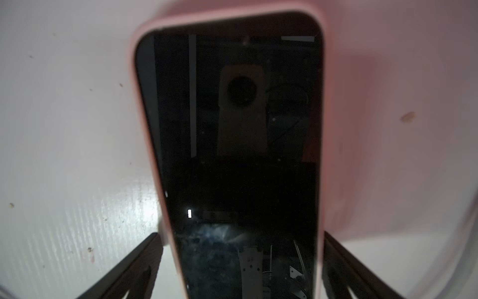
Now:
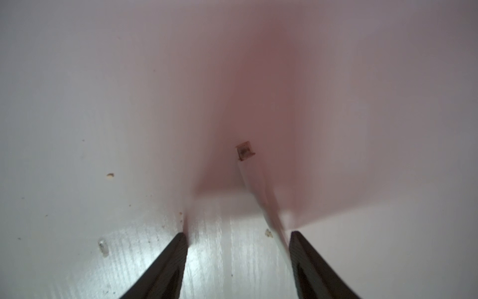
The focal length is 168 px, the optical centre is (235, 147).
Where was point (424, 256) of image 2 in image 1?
out of view
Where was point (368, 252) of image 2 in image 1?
out of view
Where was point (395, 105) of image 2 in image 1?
out of view
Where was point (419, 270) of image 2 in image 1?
out of view
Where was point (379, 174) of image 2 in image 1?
out of view
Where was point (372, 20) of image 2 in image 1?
out of view
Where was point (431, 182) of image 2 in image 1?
out of view
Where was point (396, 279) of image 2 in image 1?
out of view
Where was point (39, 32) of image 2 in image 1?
out of view
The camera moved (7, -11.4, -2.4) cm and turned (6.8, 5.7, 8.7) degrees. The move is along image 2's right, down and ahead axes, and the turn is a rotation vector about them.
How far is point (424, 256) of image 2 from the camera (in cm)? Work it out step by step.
Match in image 1: out of view, so can't triangulate
Depth by eye ≈ 12.2 cm
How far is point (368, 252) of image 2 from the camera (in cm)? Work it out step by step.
Match in image 1: out of view, so can't triangulate
Depth by eye ≈ 11.7 cm
